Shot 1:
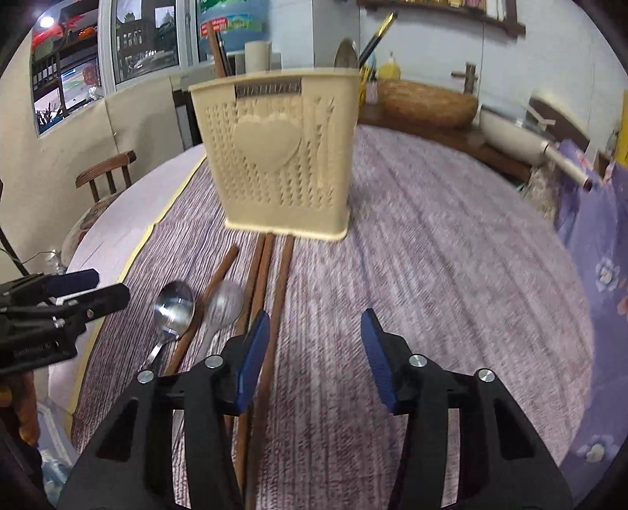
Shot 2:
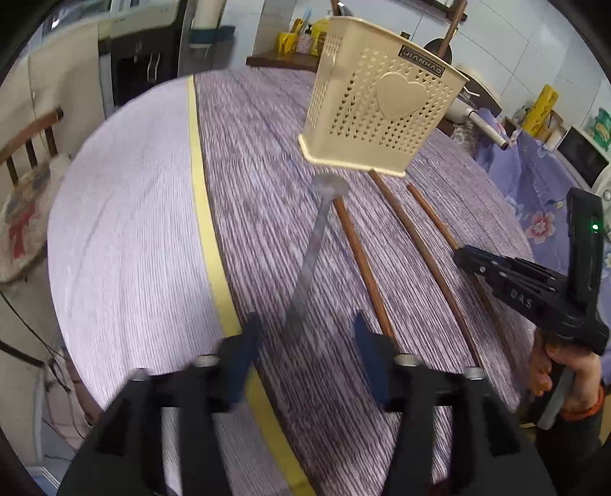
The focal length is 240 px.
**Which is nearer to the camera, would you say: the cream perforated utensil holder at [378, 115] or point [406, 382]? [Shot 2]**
Point [406, 382]

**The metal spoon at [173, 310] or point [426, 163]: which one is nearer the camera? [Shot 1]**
The metal spoon at [173, 310]

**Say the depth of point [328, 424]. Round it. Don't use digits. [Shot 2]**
Ten centimetres

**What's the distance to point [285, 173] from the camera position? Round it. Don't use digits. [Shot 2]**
Twenty-one centimetres

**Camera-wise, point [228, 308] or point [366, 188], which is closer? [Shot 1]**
Point [228, 308]

